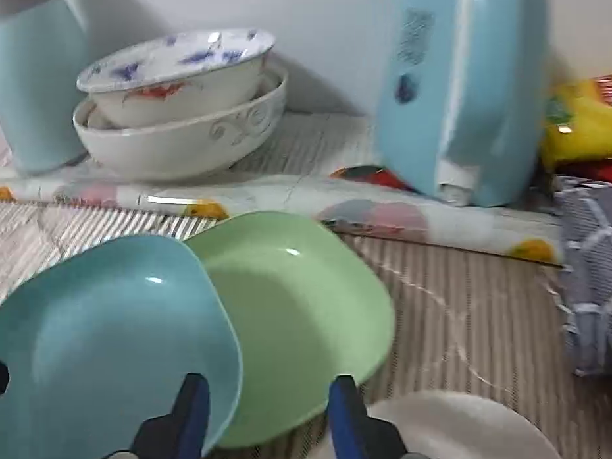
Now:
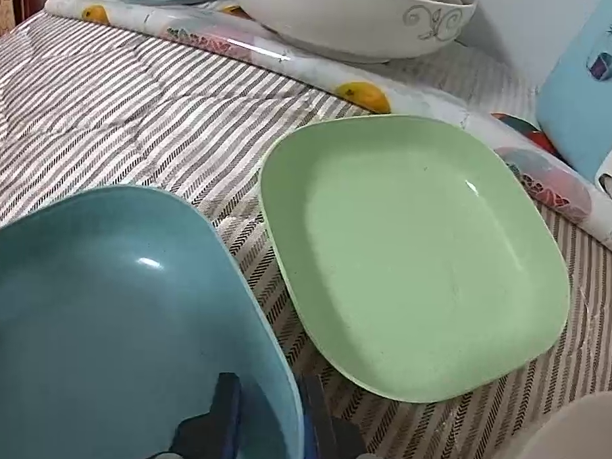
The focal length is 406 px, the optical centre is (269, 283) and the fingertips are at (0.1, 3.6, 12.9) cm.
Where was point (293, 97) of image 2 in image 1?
[156, 228]
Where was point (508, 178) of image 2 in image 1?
[325, 238]
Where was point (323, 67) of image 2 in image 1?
[168, 198]
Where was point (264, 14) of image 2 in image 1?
[118, 167]
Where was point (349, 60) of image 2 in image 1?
[196, 179]
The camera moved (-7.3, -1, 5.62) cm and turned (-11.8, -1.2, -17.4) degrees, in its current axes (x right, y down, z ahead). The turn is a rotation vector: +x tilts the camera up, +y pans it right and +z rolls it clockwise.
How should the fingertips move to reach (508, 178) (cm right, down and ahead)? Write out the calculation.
Match in image 1: (325, 238)
Lens distortion: too large to triangulate
Depth ≈ 18.7 cm
Right of the camera ≈ 13.0 cm
Down from the camera ≈ -5.7 cm
Offset = (right, down, depth) - fingertips = (13.0, -5.7, 18.7) - (0.1, 3.6, 12.9) = (12.9, -9.3, 5.8) cm
Between the fingers? no
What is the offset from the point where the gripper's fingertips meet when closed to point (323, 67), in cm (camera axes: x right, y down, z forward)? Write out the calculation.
Match in image 1: (168, 198)
Lens distortion: too large to triangulate
Depth ≈ 23.3 cm
Right of the camera ≈ 3.5 cm
Down from the camera ≈ -13.9 cm
Offset = (right, down, depth) - fingertips = (3.5, -13.9, 23.3) - (0.1, 3.6, 12.9) = (3.4, -17.5, 10.4) cm
Between the fingers? no
